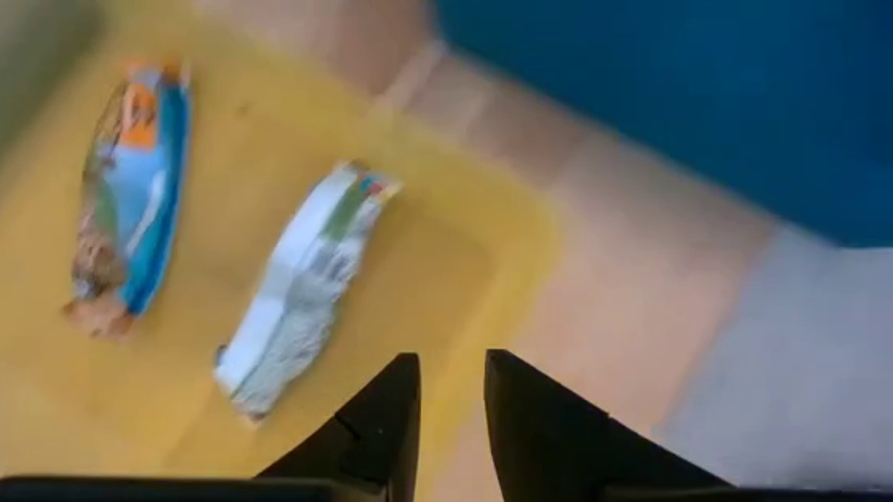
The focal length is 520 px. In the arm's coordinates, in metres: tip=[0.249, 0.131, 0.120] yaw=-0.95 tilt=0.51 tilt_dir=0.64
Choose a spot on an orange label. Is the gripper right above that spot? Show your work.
Orange label: at (139, 98)
Spot straight below the gripper: (413, 372)
Gap right in the image ≈ -0.134 m
Gap up in the image ≈ 0.133 m
Image right, in the arm's axes = (cos(yaw), sin(yaw)) = (cos(-0.95), sin(-0.95)) = (0.582, -0.813)
Image up, in the arm's axes = (-sin(yaw), cos(yaw)) = (0.813, 0.582)
Move = gap right × image right + gap up × image up = -0.134 × (0.582, -0.813) + 0.133 × (0.813, 0.582) = (0.030, 0.186) m
Goal = tip + move = (0.249, 0.131) + (0.030, 0.186) = (0.279, 0.317) m
Distance to move = √(0.030² + 0.186²) = 0.188 m
Lined up (within 0.02 m)? 0.188 ≥ 0.02, so no
